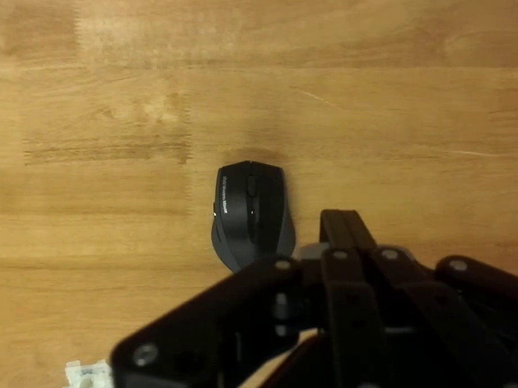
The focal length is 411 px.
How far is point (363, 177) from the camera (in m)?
0.358
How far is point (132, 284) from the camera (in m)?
0.364
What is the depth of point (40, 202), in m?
0.345
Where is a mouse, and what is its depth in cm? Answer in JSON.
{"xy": [250, 209], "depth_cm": 33.1}
